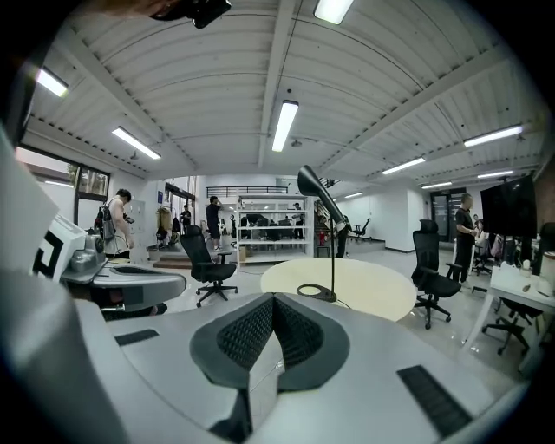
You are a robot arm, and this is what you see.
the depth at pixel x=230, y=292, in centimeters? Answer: ~200.3 centimeters.
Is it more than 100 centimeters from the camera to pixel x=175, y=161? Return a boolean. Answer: True
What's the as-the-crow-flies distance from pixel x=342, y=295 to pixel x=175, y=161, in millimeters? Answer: ~4562 millimeters.
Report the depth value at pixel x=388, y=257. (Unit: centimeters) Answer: ~349.9 centimeters.
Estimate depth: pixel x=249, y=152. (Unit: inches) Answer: ~118.7 inches.
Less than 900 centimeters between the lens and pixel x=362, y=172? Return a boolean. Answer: True
